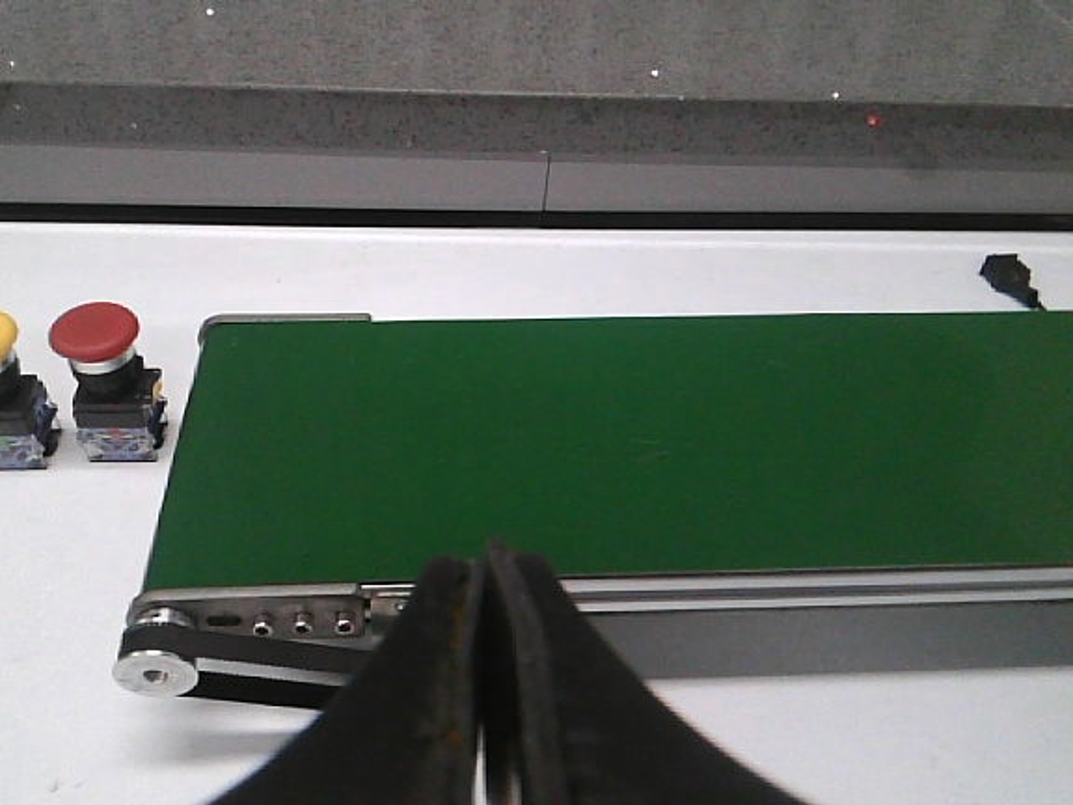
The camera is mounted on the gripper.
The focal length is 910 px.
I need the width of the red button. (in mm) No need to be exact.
37 millimeters
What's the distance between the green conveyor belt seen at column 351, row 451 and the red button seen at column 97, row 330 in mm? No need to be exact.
138 millimeters
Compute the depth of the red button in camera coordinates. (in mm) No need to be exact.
415 millimeters
